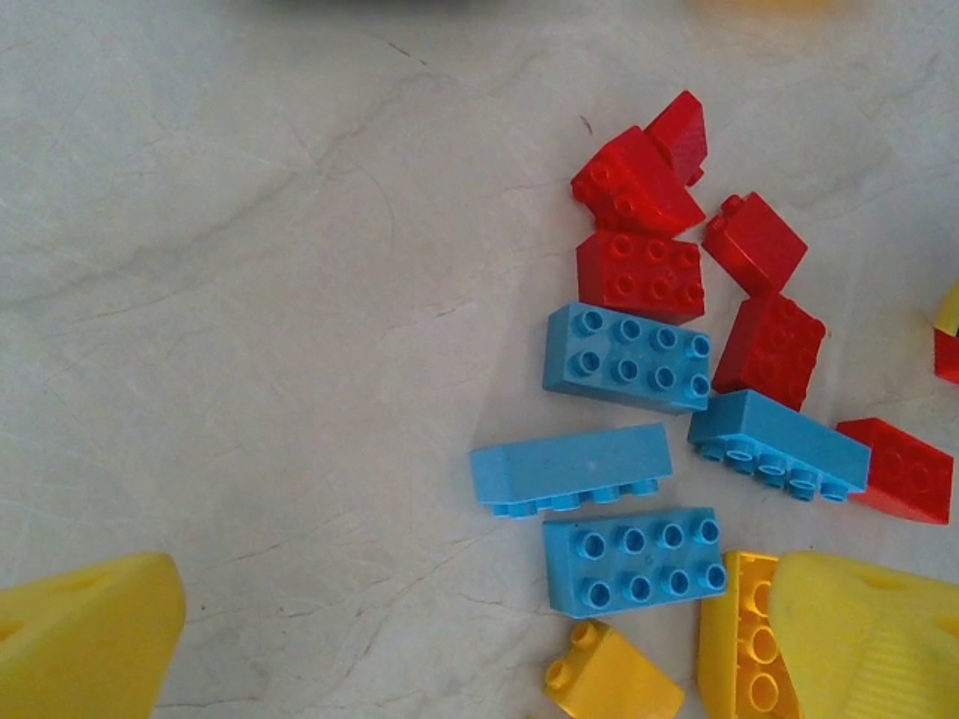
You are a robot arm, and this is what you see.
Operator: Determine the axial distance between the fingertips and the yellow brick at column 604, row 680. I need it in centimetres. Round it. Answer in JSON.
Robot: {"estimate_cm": 6}
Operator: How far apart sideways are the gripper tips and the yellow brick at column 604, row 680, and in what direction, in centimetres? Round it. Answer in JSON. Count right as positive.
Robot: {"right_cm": 4}
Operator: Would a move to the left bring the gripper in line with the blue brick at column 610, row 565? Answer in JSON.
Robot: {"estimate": false}
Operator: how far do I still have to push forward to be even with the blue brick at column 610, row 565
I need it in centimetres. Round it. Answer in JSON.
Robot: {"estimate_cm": 8}
